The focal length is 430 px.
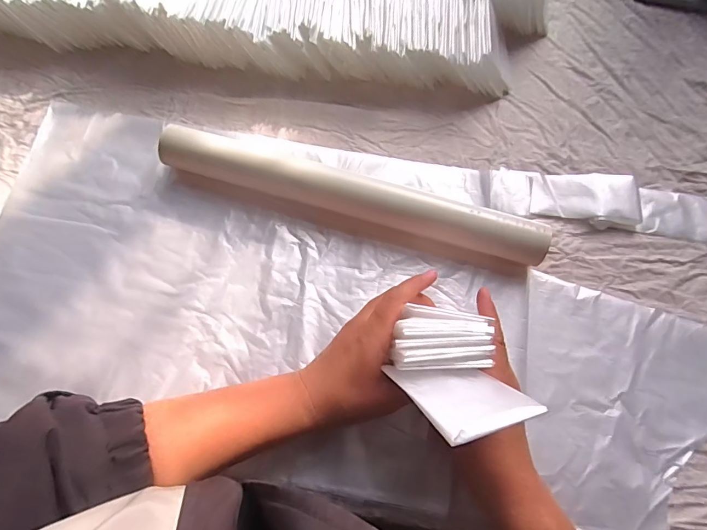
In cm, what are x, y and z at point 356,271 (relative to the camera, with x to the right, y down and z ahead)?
(0.3, 0.6, 39.8)

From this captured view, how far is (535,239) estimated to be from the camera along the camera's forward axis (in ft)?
1.233

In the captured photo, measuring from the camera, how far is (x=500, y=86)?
0.470 meters

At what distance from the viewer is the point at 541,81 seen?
0.485 metres

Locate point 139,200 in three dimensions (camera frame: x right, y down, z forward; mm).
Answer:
(-204, -61, 408)

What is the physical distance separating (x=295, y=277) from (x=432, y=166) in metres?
0.179

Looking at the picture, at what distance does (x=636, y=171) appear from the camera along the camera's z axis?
44.8 centimetres

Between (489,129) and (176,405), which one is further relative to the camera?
(489,129)

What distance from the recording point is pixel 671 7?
0.536 metres

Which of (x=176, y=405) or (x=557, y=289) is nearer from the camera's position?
(x=176, y=405)

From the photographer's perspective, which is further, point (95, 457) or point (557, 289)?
point (557, 289)

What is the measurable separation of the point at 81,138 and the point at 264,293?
24.2 centimetres

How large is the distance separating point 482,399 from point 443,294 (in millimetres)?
139

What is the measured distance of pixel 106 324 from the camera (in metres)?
0.365

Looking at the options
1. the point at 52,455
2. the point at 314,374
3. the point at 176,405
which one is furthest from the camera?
the point at 314,374

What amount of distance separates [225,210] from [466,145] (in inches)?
9.95

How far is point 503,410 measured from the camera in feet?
0.829

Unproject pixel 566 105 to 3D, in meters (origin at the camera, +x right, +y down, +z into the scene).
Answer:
(0.235, -0.176, 0.476)

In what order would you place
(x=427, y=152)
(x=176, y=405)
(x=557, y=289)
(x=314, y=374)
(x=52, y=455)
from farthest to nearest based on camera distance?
(x=427, y=152) > (x=557, y=289) > (x=314, y=374) > (x=176, y=405) > (x=52, y=455)

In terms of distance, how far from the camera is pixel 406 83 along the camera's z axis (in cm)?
47.2

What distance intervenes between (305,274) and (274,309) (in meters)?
0.043

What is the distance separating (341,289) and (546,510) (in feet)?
0.739

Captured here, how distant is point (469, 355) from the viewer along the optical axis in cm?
29.0
